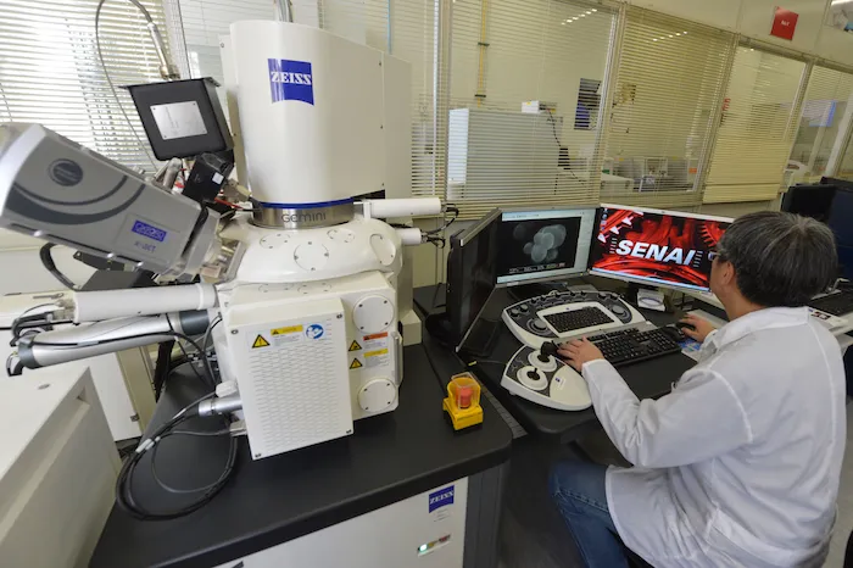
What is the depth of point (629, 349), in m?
1.26
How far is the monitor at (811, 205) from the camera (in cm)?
212.5
